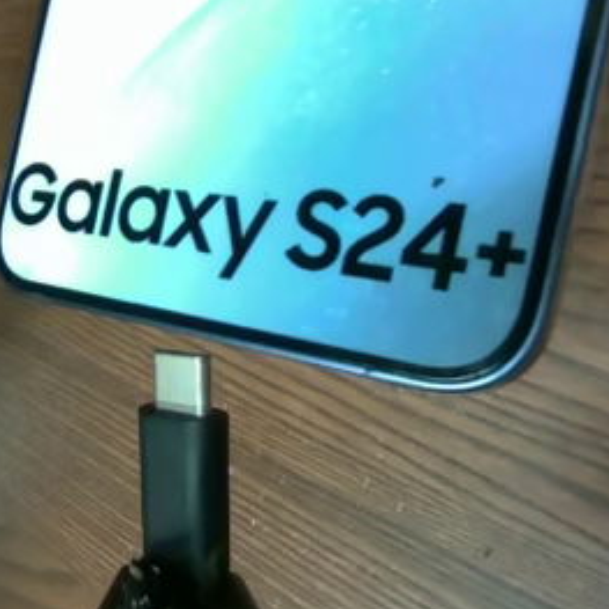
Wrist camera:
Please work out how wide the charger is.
10 millimeters, roughly.
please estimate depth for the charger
Maybe 88 millimeters.
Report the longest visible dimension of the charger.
It measures roughly 26 millimeters.
